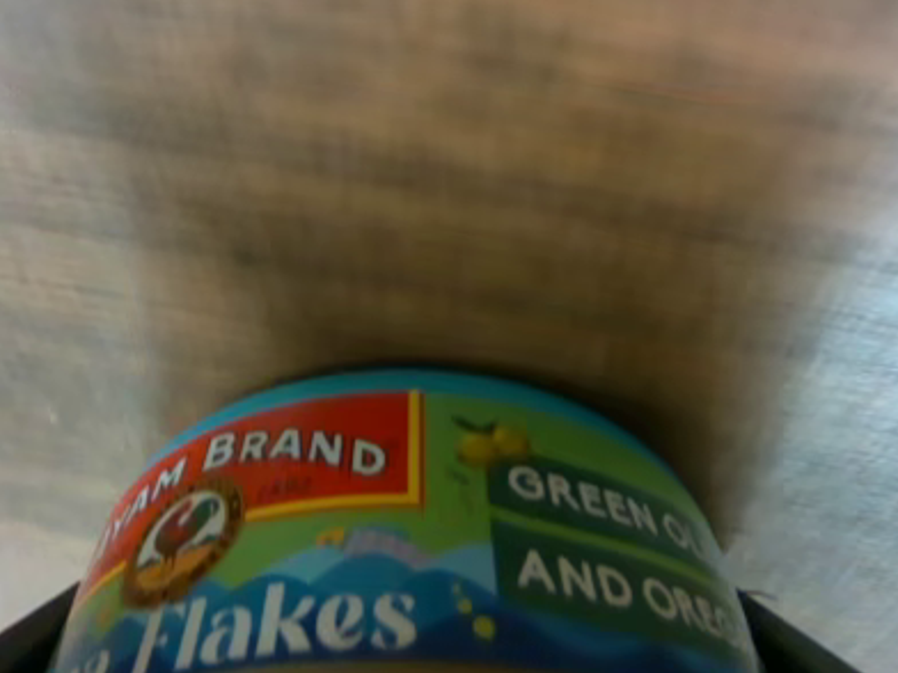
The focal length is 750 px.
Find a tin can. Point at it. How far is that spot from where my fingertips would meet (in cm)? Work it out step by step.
Where the fingertips would meet: pixel (408, 618), depth: about 9.5 cm
Tin can: pixel (404, 580), depth: about 5.9 cm
Ahead = object depth - fingertip depth = 5.9 - 9.5 = -3.6 cm
Right of the fingertips: about 0.0 cm
Down from the fingertips: about -1.6 cm
Distance = sqrt(ahead^2 + right^2 + down^2) = sqrt((-3.6)^2 + 0.0^2 + (-1.6)^2) = 3.9 cm
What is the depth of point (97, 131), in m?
0.06
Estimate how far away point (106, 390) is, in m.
0.09
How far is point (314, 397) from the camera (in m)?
0.07
